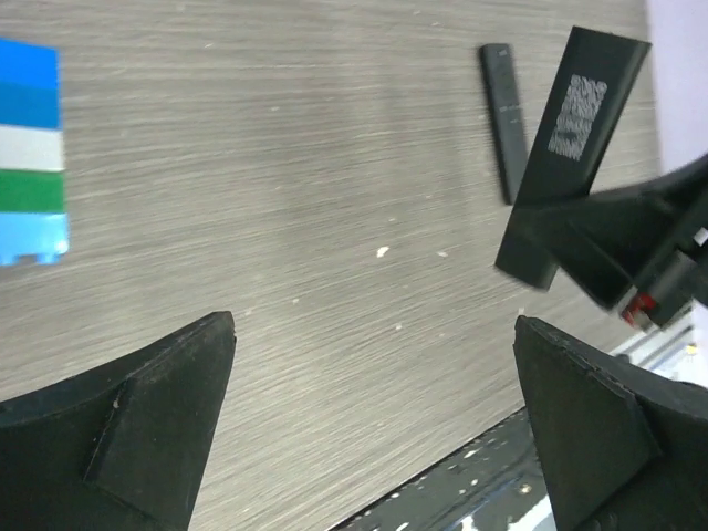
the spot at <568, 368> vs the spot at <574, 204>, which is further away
The spot at <574, 204>.
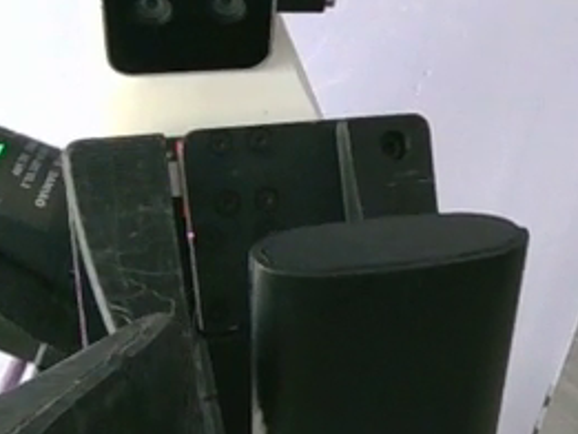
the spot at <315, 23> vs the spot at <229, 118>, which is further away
The spot at <315, 23>.
